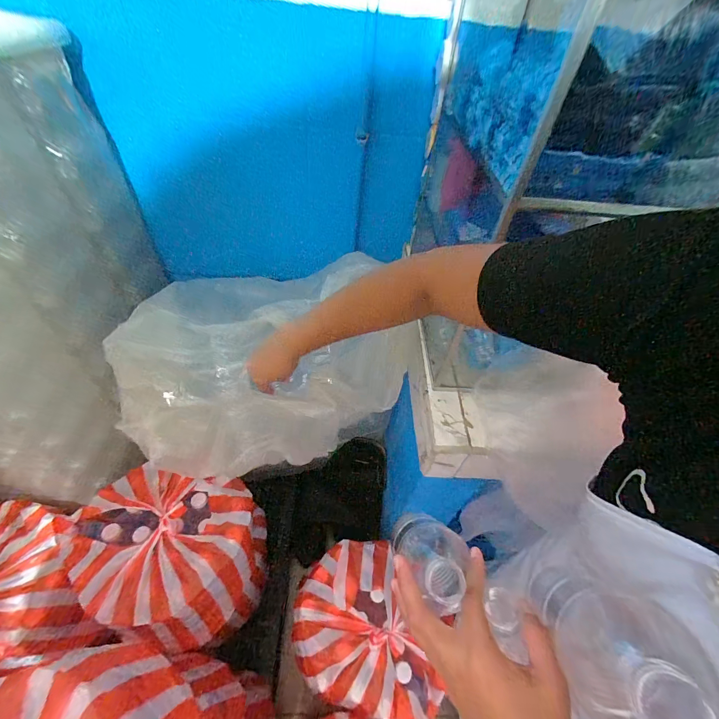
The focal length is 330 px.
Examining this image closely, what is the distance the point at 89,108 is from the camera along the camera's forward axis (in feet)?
2.152

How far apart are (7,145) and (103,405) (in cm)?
52.0

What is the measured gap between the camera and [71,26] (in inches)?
22.46

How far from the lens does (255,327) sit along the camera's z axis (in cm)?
54.6

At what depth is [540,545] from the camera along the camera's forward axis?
0.536 metres

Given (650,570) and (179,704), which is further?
(179,704)

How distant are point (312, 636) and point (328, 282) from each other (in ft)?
2.341

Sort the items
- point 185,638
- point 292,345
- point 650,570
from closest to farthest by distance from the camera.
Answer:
1. point 650,570
2. point 292,345
3. point 185,638

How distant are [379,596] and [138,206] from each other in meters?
1.085

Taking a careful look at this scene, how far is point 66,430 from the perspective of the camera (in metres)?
0.743

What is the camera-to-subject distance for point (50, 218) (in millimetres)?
576

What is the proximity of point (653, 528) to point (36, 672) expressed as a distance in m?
0.645

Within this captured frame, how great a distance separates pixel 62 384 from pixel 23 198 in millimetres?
377

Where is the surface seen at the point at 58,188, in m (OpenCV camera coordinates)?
(-0.544, -0.309, 0.592)

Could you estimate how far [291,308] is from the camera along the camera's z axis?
556 mm

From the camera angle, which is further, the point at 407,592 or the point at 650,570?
the point at 407,592

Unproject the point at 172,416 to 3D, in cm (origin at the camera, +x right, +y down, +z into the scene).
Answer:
(-29.6, 9.0, 51.9)

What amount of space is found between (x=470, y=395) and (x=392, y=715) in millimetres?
616

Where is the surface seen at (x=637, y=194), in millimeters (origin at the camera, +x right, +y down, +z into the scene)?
(278, -165, 329)

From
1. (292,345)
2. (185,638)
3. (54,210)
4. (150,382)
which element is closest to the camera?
(292,345)

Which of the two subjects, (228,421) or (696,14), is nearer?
(696,14)

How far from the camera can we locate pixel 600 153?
301 mm

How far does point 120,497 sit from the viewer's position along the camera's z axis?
2.273 feet
